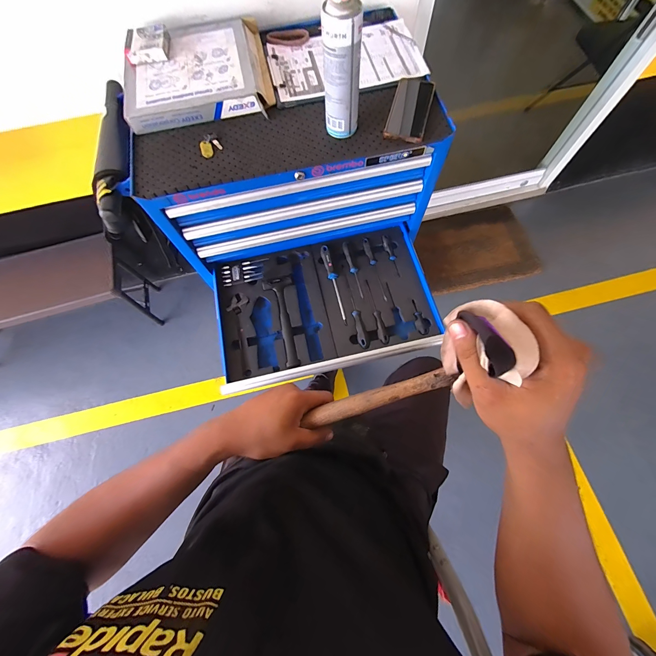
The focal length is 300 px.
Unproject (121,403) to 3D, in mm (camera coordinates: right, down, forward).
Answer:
(-989, 363, 1437)

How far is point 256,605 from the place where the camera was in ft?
0.734

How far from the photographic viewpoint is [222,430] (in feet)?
1.061

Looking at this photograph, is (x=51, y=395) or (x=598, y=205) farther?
(x=598, y=205)

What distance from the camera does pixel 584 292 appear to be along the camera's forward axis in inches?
62.43

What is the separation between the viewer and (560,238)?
2.240 metres

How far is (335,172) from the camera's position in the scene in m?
0.645

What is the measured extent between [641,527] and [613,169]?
6.750 feet

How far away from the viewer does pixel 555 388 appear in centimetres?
21.0

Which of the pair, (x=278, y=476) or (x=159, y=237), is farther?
(x=159, y=237)

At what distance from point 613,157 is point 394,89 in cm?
199.9

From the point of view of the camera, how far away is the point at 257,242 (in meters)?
0.848

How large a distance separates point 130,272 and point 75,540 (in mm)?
1369

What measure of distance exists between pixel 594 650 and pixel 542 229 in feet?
8.653

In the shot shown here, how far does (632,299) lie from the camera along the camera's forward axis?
1548 millimetres

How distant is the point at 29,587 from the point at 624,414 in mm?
2279

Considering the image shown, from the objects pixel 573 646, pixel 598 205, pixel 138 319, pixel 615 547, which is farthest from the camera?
pixel 598 205

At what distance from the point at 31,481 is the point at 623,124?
336.6cm

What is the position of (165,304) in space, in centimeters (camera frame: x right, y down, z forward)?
(-86.0, -12.2, 158.8)

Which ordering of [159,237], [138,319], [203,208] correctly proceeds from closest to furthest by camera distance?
[203,208] < [159,237] < [138,319]

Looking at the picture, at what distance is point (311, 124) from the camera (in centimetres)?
64.6

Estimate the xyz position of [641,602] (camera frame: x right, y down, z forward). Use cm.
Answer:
(110.6, 97.1, 106.2)
